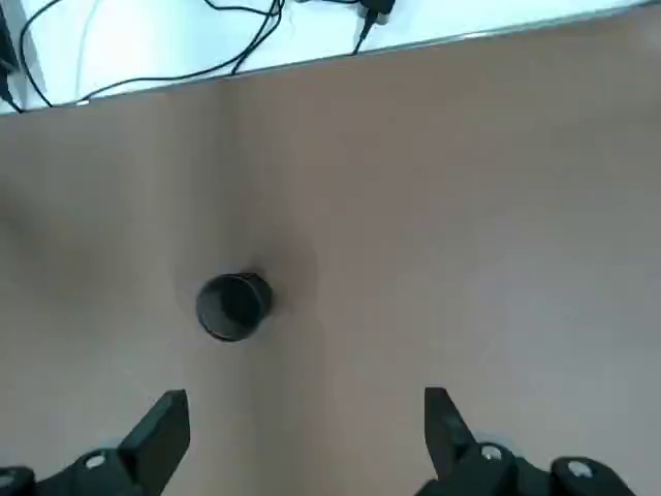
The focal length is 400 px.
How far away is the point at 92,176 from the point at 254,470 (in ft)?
1.741

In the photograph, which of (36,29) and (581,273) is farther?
(36,29)

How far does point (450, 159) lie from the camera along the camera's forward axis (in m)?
0.609

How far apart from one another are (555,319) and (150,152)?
679mm

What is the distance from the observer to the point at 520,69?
1.976 ft

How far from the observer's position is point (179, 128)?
24.67 inches

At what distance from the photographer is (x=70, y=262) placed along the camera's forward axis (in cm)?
63.2

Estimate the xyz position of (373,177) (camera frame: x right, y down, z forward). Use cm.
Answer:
(6.4, -11.1, 61.5)

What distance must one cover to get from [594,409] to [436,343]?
10.18 inches

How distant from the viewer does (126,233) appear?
0.630m

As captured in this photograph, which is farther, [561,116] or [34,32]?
[34,32]

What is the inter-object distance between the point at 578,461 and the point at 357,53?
64.3cm

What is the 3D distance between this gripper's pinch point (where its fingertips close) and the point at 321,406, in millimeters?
499

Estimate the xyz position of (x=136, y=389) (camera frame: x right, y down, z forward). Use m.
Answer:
(-0.308, 0.220, 0.628)

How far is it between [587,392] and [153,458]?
0.676m

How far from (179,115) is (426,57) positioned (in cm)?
39.4

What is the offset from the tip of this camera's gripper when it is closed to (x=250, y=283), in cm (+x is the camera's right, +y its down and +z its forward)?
(-10.2, -0.9, 38.8)

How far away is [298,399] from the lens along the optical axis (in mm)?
619

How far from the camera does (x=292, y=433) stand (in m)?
0.619

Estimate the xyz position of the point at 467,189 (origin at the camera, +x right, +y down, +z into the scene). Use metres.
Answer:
(0.206, -0.092, 0.609)

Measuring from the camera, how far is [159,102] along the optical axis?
628 millimetres

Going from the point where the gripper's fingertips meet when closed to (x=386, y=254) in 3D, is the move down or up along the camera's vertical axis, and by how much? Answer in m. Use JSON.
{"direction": "up", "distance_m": 0.047}

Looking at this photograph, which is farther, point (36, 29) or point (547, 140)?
point (36, 29)

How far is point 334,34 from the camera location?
0.627 metres

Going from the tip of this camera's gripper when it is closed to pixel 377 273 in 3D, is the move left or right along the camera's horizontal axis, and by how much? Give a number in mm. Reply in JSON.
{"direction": "right", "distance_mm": 78}
